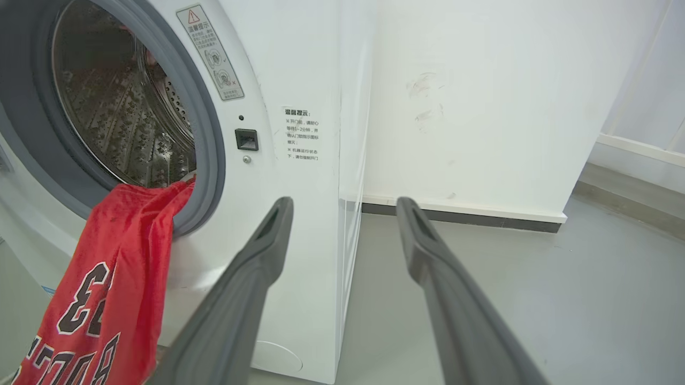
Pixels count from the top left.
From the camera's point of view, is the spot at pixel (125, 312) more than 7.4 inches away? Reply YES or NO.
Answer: YES
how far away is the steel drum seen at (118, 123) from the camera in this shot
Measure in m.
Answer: Around 0.589 meters
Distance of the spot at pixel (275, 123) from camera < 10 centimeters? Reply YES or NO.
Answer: NO
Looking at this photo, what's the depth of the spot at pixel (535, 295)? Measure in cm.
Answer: Around 67.6 centimeters
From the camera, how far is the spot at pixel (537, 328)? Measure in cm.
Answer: Around 59.4 centimeters
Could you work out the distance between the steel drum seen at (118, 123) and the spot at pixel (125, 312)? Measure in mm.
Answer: Around 469 millimeters
